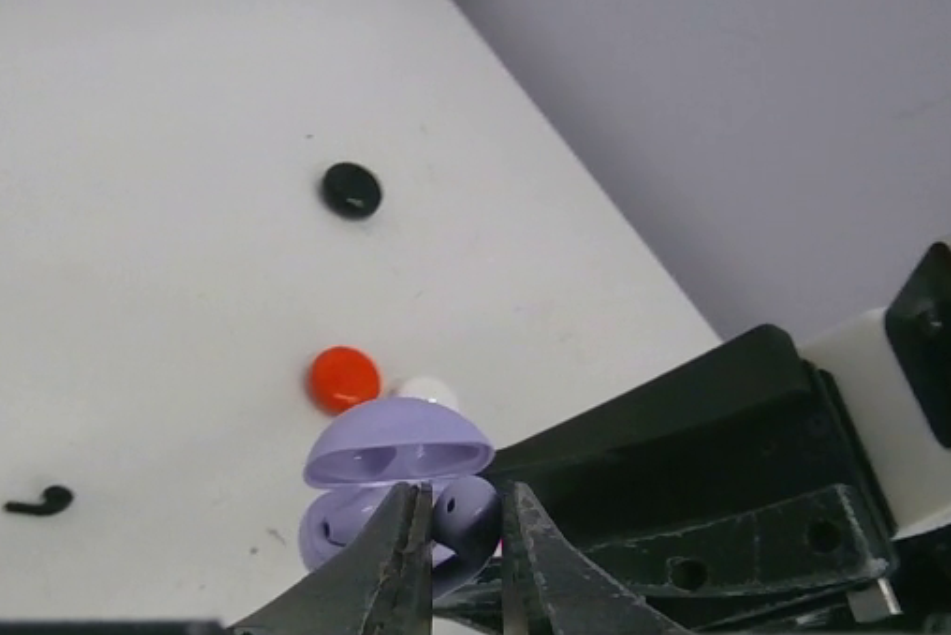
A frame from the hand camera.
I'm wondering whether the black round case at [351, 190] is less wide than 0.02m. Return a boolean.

False

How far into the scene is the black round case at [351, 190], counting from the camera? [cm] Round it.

57cm.

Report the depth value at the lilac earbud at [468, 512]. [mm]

145mm.

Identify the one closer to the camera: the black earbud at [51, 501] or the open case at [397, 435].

The open case.

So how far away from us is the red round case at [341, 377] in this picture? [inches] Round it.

19in.

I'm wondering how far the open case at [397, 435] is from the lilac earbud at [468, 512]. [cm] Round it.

4cm.

